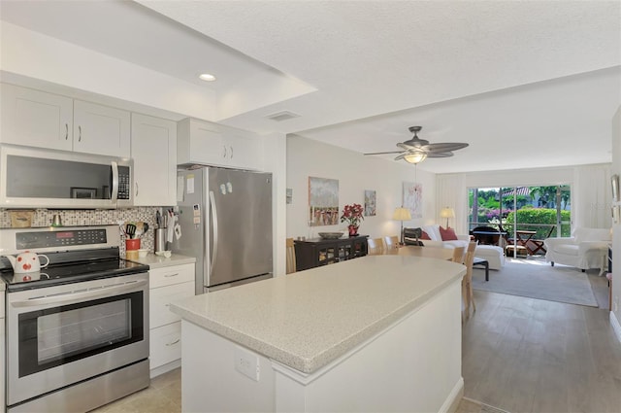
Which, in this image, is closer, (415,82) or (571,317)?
(415,82)

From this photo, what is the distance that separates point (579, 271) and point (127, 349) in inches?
313

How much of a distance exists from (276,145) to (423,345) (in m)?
2.45

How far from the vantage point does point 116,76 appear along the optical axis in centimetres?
241

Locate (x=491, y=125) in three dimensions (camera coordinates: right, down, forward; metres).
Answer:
(2.23, -0.99, 4.05)

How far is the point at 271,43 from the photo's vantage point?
172 centimetres

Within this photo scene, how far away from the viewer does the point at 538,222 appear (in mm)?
8320

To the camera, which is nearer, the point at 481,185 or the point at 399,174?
the point at 399,174

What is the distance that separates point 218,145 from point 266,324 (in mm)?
2362

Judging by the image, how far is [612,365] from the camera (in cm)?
280

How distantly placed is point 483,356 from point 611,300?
2.26 m

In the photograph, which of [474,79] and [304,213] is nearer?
[474,79]

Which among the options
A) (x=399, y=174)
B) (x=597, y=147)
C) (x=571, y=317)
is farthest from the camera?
(x=399, y=174)

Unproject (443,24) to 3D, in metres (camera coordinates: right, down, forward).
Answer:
(0.62, -0.84, 1.52)

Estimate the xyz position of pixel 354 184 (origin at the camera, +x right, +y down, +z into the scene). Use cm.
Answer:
(76, -39, 567)

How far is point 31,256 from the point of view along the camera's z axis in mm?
2221

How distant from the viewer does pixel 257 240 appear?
3.27 m

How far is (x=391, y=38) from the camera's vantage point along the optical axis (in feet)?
5.41

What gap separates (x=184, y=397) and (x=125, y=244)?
6.33 feet

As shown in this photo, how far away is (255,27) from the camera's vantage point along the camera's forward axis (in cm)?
158

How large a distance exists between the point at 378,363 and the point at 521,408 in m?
1.63

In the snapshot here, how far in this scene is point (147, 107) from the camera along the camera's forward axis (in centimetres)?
263

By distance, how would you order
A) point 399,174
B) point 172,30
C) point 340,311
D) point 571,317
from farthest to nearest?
point 399,174 > point 571,317 > point 172,30 > point 340,311
